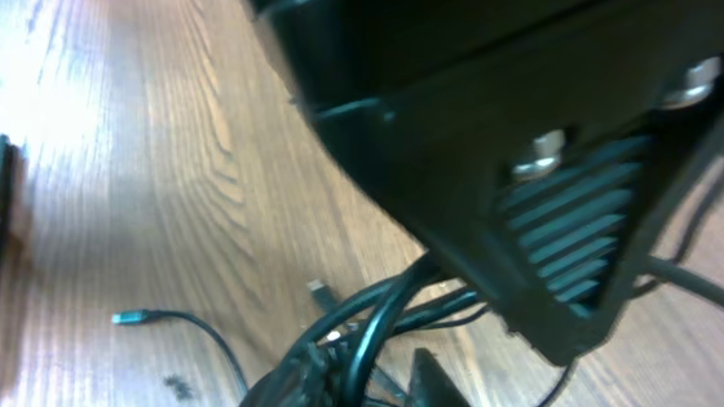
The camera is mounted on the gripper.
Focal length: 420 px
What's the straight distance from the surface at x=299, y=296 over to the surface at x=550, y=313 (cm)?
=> That's roughly 32.0 centimeters.
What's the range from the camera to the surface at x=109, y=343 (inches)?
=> Estimated at 13.4 inches.
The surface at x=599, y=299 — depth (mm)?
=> Around 77 millimeters.
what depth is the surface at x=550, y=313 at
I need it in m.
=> I'd estimate 0.073 meters.
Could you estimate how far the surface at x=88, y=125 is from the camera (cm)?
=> The camera is 46.3 centimeters from the surface at x=88, y=125.
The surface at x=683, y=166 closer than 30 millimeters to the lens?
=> Nope
